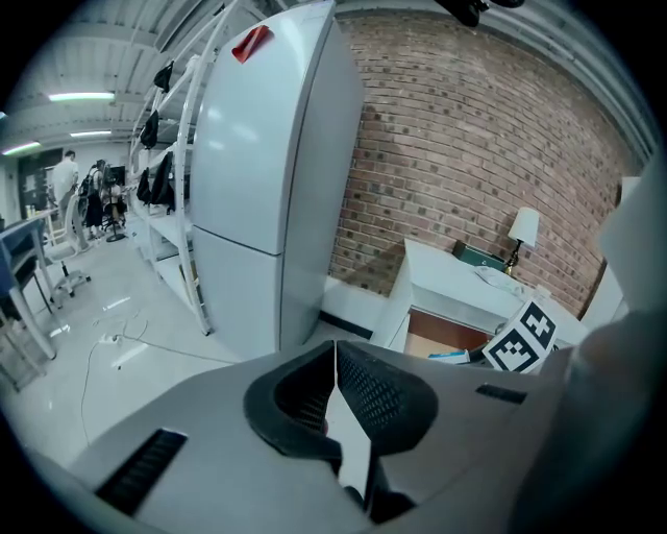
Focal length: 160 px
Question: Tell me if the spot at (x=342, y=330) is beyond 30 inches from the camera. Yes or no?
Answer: yes

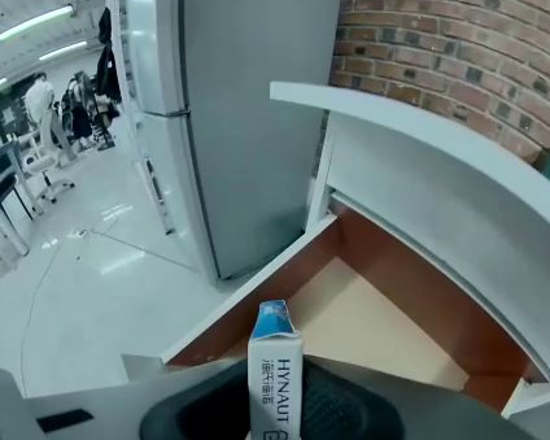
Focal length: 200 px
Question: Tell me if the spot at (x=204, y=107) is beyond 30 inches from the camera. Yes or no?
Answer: no

